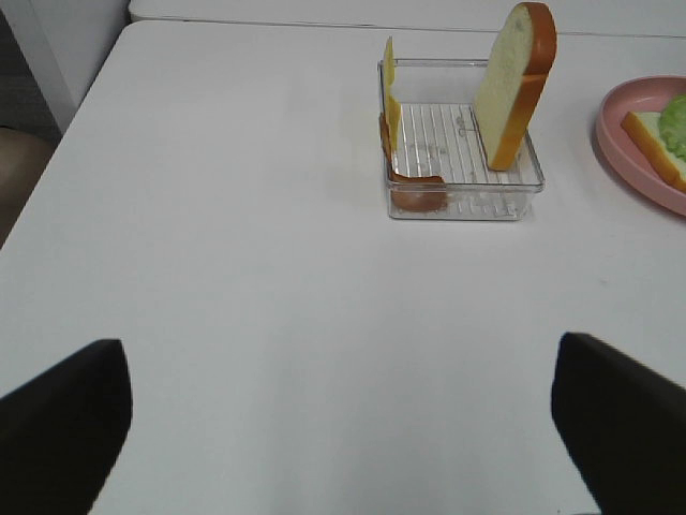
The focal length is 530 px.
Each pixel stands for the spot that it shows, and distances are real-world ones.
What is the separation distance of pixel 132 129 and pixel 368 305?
318 mm

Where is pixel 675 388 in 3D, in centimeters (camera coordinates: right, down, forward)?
(5.8, 2.7, 9.2)

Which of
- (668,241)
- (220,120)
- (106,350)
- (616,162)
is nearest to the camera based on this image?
(106,350)

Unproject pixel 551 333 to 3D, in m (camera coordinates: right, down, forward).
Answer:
(0.162, 0.076, 0.409)

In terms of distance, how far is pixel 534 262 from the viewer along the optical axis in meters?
0.453

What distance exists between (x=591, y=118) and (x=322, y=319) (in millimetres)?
388

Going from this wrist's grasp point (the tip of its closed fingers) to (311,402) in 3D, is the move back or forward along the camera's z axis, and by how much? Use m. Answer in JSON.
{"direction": "forward", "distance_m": 0.246}

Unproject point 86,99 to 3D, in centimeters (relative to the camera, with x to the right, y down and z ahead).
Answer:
(-27.8, -14.7, 58.3)

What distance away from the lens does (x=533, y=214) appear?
0.491 metres

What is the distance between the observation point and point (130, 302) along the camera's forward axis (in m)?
0.416

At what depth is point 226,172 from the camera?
515 mm

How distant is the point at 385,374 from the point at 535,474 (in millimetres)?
113

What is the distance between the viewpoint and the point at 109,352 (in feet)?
0.361

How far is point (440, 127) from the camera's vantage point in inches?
22.40

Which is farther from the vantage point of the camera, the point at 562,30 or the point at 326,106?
the point at 562,30

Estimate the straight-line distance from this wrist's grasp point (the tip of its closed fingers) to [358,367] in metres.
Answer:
0.272

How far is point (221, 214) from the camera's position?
1.572 feet

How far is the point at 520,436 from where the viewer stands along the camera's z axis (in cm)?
35.6

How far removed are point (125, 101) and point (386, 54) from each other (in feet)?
0.942

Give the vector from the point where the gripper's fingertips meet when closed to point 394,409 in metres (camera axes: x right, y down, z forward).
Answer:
(0.037, 0.089, 0.244)

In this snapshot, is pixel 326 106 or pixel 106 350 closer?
pixel 106 350

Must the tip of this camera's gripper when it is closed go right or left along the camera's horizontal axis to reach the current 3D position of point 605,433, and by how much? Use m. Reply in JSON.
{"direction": "right", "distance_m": 0.050}

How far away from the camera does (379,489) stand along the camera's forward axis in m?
0.331

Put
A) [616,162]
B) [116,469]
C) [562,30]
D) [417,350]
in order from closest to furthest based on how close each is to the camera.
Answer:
[116,469], [417,350], [616,162], [562,30]

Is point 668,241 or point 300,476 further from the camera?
point 668,241

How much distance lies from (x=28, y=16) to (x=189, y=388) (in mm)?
394

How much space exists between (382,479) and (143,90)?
18.78 inches
